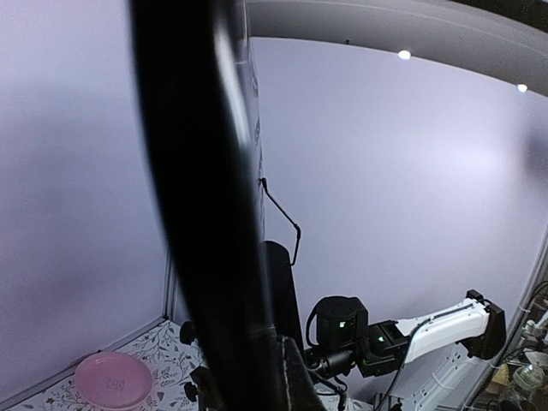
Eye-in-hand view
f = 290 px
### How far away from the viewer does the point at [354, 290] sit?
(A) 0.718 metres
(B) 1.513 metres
(A)

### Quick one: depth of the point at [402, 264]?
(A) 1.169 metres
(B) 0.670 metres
(B)

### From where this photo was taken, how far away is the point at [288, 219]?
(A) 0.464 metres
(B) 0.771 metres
(B)

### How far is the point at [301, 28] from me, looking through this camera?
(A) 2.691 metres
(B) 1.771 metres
(A)

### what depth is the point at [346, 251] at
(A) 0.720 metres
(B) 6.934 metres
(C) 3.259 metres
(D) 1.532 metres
(A)

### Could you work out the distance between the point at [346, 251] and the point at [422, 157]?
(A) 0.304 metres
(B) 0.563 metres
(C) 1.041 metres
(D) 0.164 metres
(A)

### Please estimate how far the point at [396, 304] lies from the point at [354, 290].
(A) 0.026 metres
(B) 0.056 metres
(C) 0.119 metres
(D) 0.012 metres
(C)

